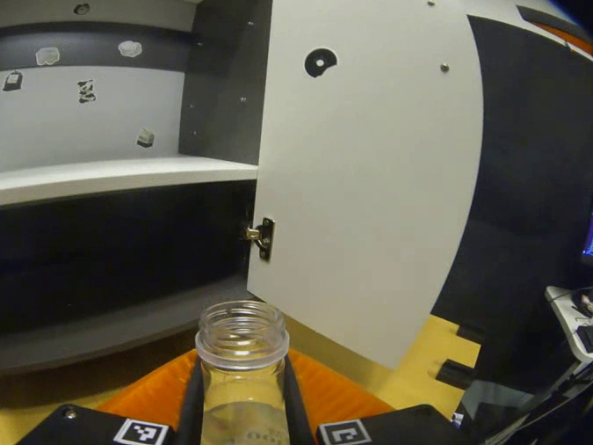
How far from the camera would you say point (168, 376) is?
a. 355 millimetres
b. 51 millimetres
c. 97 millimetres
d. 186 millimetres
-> c
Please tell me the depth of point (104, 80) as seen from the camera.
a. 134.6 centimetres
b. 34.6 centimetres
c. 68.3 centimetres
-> b
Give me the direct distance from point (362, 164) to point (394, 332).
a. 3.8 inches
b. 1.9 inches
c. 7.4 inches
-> c
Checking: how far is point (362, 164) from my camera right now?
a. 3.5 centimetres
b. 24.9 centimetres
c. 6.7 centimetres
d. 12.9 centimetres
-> b
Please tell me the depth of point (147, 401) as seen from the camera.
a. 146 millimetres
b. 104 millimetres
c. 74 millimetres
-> c
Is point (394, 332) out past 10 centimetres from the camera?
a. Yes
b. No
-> a
